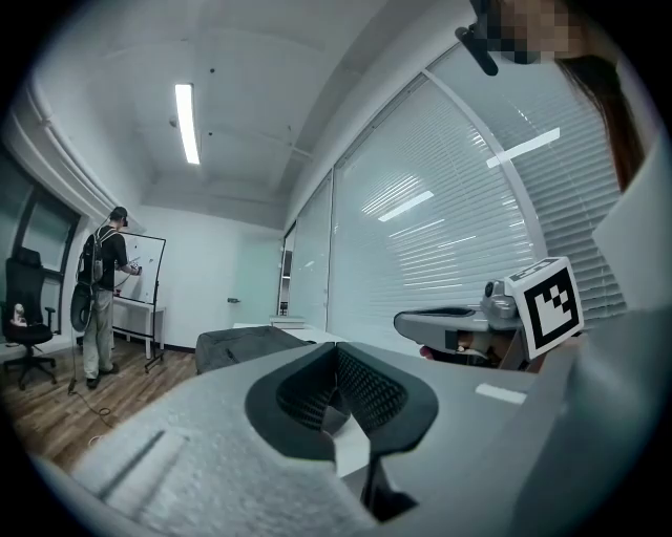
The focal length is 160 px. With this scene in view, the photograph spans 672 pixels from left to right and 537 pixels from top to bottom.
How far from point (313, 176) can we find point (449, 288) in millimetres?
2129

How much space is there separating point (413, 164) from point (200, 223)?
3488 millimetres

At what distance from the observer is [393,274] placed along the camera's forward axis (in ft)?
2.197

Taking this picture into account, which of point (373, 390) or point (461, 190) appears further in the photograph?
point (461, 190)

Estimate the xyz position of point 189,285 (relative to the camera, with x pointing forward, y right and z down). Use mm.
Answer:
(2181, -2561, 356)

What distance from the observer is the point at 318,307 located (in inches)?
48.61

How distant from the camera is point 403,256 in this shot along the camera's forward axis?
634 mm

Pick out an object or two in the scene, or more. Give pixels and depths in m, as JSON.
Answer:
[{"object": "bag", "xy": [247, 344], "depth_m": 0.466}]

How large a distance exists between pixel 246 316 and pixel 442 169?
3202mm

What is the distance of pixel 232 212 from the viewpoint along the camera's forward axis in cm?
279.6

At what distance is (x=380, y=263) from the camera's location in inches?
29.33

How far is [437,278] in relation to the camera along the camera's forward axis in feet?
1.611

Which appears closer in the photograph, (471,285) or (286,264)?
(471,285)

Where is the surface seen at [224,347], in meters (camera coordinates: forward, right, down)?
(0.407, -0.353, 0.261)

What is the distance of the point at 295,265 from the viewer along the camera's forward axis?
201.9cm

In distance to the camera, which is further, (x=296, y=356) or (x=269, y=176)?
(x=269, y=176)

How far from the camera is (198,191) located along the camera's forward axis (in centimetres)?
248.1

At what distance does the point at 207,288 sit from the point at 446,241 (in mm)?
3271
